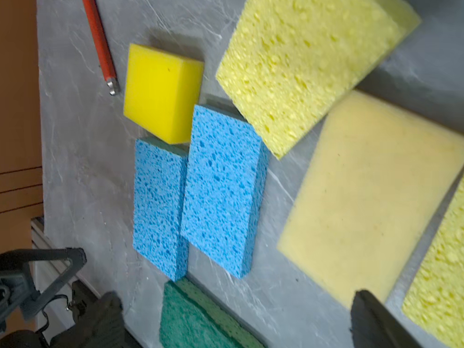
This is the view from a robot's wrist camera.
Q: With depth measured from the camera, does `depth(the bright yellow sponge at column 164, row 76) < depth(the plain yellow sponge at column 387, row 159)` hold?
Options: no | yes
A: no
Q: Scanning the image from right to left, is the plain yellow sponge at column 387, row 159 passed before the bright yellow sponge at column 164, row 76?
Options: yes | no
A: yes
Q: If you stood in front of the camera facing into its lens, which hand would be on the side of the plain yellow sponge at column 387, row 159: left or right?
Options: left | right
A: left
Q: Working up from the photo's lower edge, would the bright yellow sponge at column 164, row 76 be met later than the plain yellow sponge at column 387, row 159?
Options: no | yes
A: yes
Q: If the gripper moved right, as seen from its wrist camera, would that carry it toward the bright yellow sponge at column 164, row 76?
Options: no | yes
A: no
